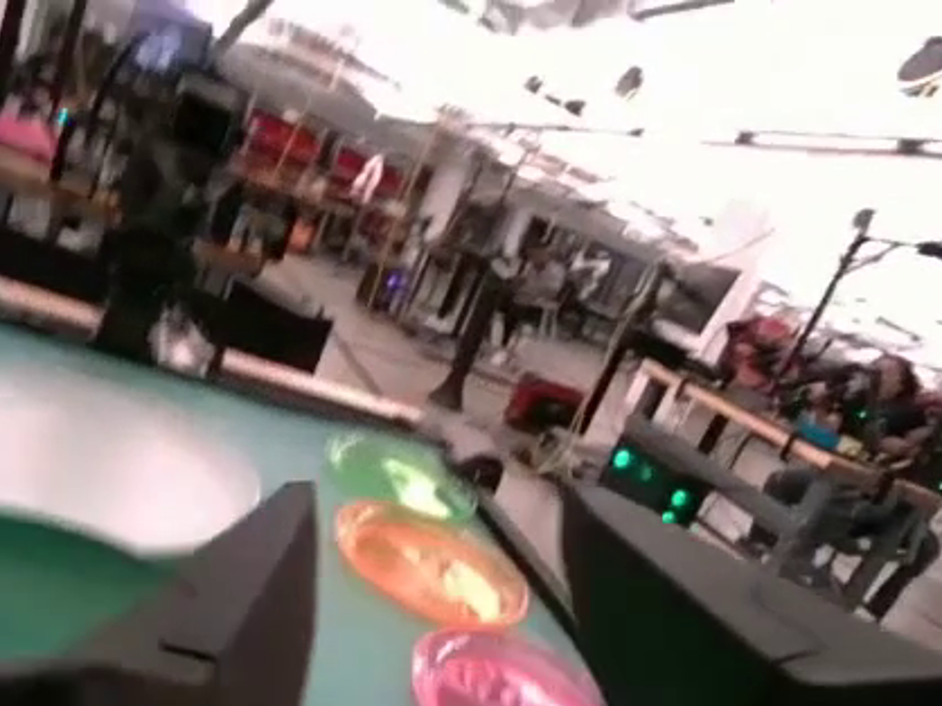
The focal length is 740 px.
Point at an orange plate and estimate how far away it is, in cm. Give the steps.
Location: (431, 567)
Edges: (337, 521), (524, 615)
Apparent size = √((524 - 337)² + (615 - 521)²) = 209 px
True size ≈ 15.6 cm
Distance = focal length · true size / apparent size = 740 · 15.6 / 209 = 55.2 cm
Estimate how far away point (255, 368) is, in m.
0.847
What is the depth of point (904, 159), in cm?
422.0
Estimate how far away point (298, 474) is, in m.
0.637
